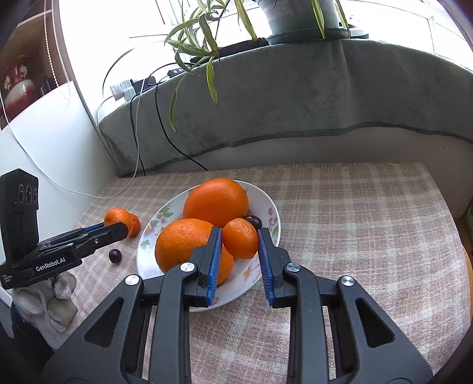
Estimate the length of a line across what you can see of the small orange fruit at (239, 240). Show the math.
Real size: about 2.8 cm
Opposite edges: (239, 217), (240, 259)
Apparent size = sqrt((240 - 239)^2 + (259 - 217)^2) = 42 px
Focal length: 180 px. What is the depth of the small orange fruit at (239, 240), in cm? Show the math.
Distance = focal length * real size / apparent size = 180 * 2.8 / 42 = 12.0 cm
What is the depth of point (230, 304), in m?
0.152
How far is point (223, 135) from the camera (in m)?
0.340
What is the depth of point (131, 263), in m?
0.225
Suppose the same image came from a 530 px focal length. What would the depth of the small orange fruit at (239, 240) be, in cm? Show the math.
Distance = focal length * real size / apparent size = 530 * 2.8 / 42 = 35.3 cm
